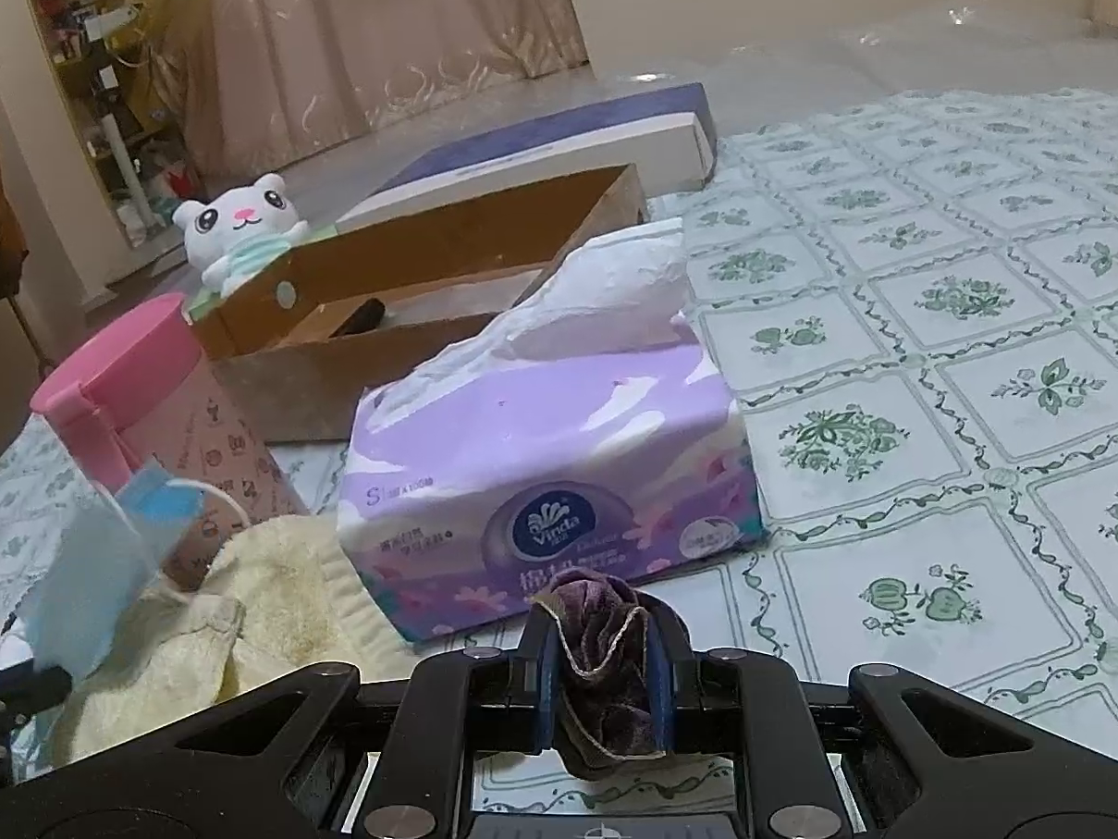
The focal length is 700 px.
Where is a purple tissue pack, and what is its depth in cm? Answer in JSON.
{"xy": [615, 462], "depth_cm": 21.0}
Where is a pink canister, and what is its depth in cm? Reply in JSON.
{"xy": [138, 391], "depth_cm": 24.0}
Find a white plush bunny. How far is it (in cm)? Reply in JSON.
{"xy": [235, 233], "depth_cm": 57.7}
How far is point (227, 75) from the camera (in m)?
1.807
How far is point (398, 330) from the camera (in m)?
0.311
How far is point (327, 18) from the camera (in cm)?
173.6
